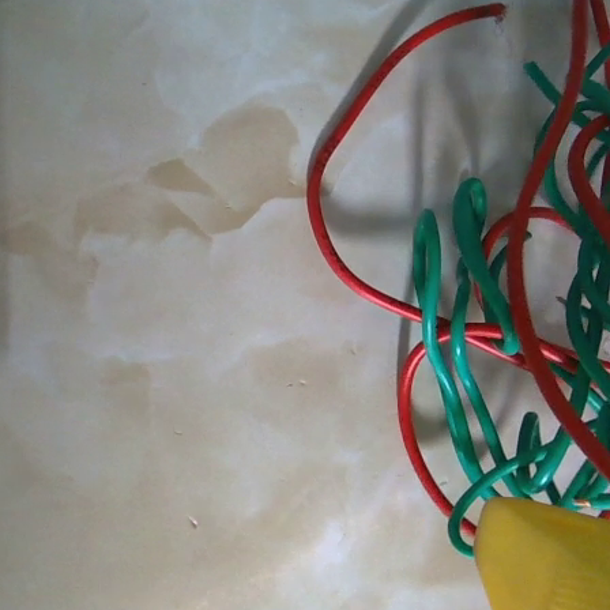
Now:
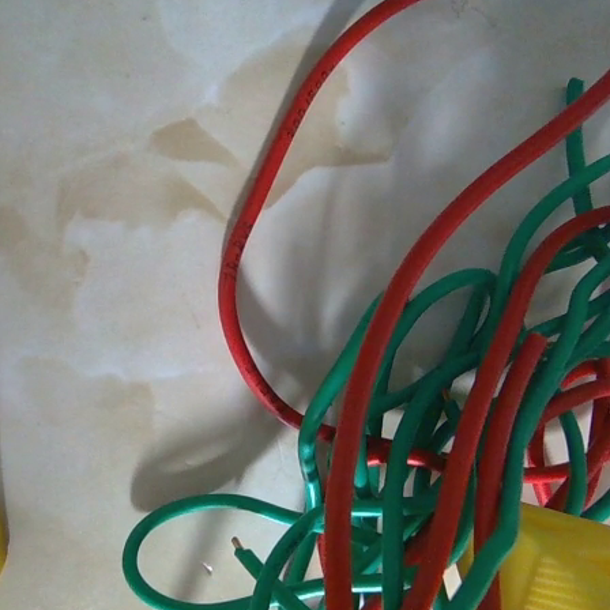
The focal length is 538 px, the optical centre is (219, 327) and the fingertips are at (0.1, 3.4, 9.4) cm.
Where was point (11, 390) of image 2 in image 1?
[33, 368]
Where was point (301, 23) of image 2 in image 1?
[262, 92]
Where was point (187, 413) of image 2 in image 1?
[177, 390]
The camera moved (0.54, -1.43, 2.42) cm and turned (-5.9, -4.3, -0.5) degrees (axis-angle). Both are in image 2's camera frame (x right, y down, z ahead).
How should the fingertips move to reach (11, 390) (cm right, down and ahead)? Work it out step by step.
Same point in image 1: (33, 368)
Lens distortion: small
Without the rotation = (33, 368) rotated by (5.9, 4.3, 0.5) degrees = (77, 311)
Disparity in y = 311 - 390 = -79 px
Pixels from centre = 311 - 327 = -16 px
Depth = (focal length · move down - pixels from centre · move ahead) / disparity = (538 · (-1.43) - (-16) · 2.42) / (-79) = (-769.34 - (-38.72)) / (-79) = -730.62 / (-79) = 9.2 cm
Right of the camera = (x - centre x) · depth / focal length = (11 - 219) · 9.2 / 538 = -3.6 cm
Down from the camera = (y - centre y) · depth / focal length = (390 - 327) · 9.2 / 538 = 1.1 cm
From the fingertips = (right, down, depth) - fingertips = (-3.6, 1.1, 9.2) - (0.1, 3.4, 9.4) = (-3.7, -2.3, -0.2) cm
Would the fingertips close on that exact spot? no
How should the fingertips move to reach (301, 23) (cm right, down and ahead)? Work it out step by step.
Same point in image 1: (262, 92)
Lens distortion: small
Without the rotation = (262, 92) rotated by (5.9, 4.3, 0.5) degrees = (309, 21)
Disparity in x = 309 - 301 = 8 px, too small to triangulate
Depth by eye ≈ 10.0 cm
Right of the camera = (x - centre x) · depth / focal length = (301 - 219) · 10.0 / 538 = 1.5 cm
Down from the camera = (y - centre y) · depth / focal length = (23 - 327) · 10.0 / 538 = -5.7 cm
From the fingertips = (right, down, depth) - fingertips = (1.5, -5.7, 10.0) - (0.1, 3.4, 9.4) = (1.4, -9.1, 0.6) cm
Would the fingertips close on that exact spot? no
